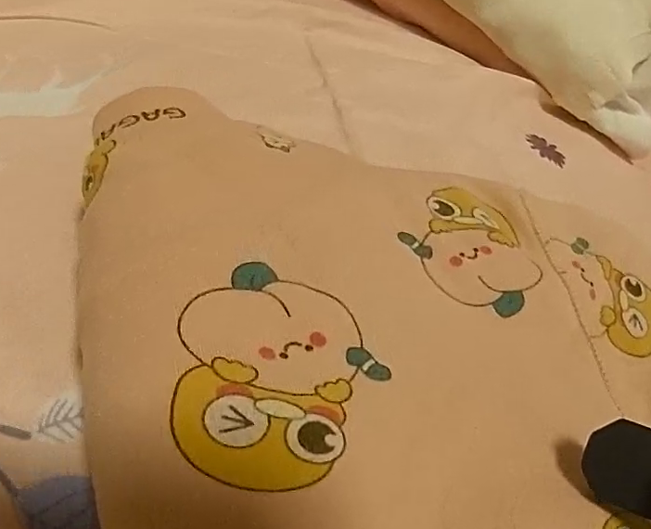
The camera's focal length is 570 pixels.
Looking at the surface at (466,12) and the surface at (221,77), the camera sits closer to the surface at (221,77).
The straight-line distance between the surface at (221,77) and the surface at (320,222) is 5 inches.
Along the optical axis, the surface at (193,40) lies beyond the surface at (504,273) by 3 inches.
